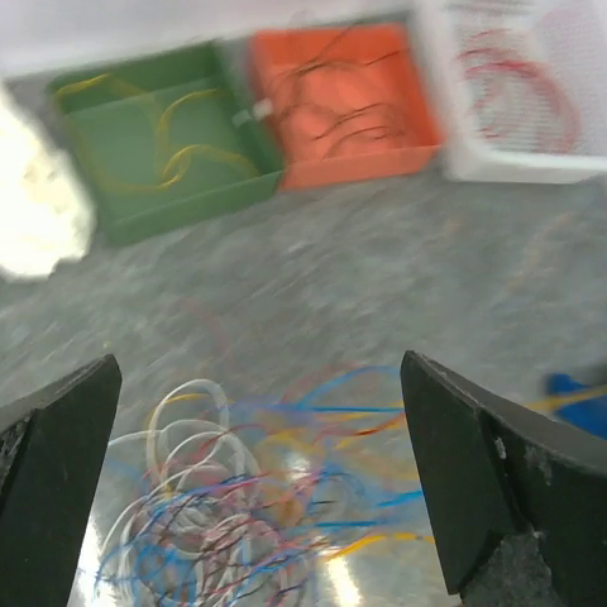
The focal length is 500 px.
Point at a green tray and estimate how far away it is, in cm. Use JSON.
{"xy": [124, 142], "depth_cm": 56.7}
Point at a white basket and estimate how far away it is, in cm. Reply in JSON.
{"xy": [582, 41], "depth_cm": 66.7}
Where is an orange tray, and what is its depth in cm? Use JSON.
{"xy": [349, 119], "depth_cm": 63.2}
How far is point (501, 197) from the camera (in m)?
0.638
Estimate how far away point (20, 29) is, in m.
0.553
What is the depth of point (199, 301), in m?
0.525
